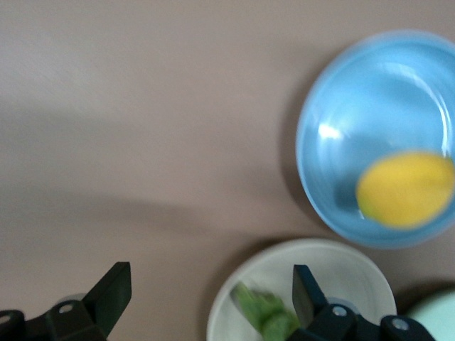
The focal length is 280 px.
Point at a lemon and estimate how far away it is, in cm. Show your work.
Location: (407, 187)
Endpoints: (405, 152), (405, 229)
Size in the image = 229 - 152 = 77 px
Physical size: about 6.5 cm
Distance from the camera = focal length * physical size / size in the image = 280 * 6.5 / 77 = 23.6 cm
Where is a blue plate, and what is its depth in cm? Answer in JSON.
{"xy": [381, 101], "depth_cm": 26.7}
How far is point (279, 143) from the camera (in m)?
0.269
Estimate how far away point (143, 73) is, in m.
0.247
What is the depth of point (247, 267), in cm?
26.0
